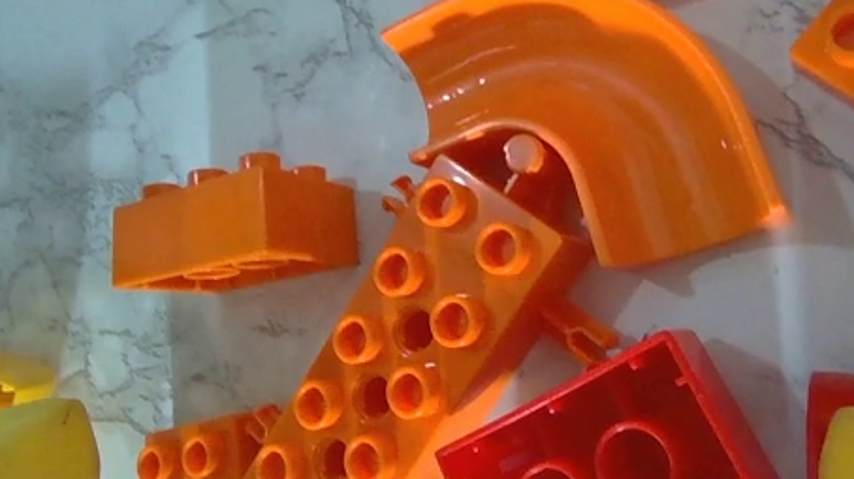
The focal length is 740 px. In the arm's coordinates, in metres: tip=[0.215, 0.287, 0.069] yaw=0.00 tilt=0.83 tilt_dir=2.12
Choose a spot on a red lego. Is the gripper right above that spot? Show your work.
Red lego: at (616, 463)
Going straight down, the gripper lands at: (566, 421)
Gap right in the image ≈ 0.008 m
Gap up in the image ≈ -0.006 m
Image right, in the arm's axes = (cos(yaw), sin(yaw)) = (cos(0.00), sin(0.00)) = (1.000, 0.000)
Image up, in the arm's axes = (-sin(yaw), cos(yaw)) = (0.000, 1.000)
Move = gap right * image right + gap up * image up = 0.008 * (1.000, 0.000) + (-0.006) * (0.000, 1.000) = (0.008, -0.006) m
New position = tip + move = (0.215, 0.287) + (0.008, -0.006) = (0.223, 0.281) m
Length of the move = sqrt(0.008^2 + (-0.006)^2) = 0.010 m
Lined up (within 0.02 m)? 0.010 < 0.02, so yes
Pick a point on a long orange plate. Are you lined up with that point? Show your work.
Long orange plate: at (390, 397)
Going straight down, the gripper lands at: (566, 421)
Gap right in the image ≈ -0.034 m
Gap up in the image ≈ 0.003 m
Image right, in the arm's axes = (cos(yaw), sin(yaw)) = (cos(0.00), sin(0.00)) = (1.000, 0.000)
Image up, in the arm's axes = (-sin(yaw), cos(yaw)) = (0.000, 1.000)
Move = gap right * image right + gap up * image up = -0.034 * (1.000, 0.000) + 0.003 * (0.000, 1.000) = (-0.034, 0.003) m
New position = tip + move = (0.215, 0.287) + (-0.034, 0.003) = (0.181, 0.290) m
Length of the move = sqrt((-0.034)^2 + 0.003^2) = 0.034 m
Lined up (within 0.02 m)? 0.034 >= 0.02, so no
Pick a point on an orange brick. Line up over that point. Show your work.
Orange brick: at (239, 224)
Going straight down, the gripper lands at: (566, 421)
Gap right in the image ≈ -0.065 m
Gap up in the image ≈ 0.036 m
Image right, in the arm's axes = (cos(yaw), sin(yaw)) = (cos(0.00), sin(0.00)) = (1.000, 0.000)
Image up, in the arm's axes = (-sin(yaw), cos(yaw)) = (0.000, 1.000)
Move = gap right * image right + gap up * image up = -0.065 * (1.000, 0.000) + 0.036 * (0.000, 1.000) = (-0.065, 0.036) m
New position = tip + move = (0.215, 0.287) + (-0.065, 0.036) = (0.150, 0.323) m
Length of the move = sqrt((-0.065)^2 + 0.036^2) = 0.074 m
Lined up before moving (within 0.02 m)? 0.074 >= 0.02, so no
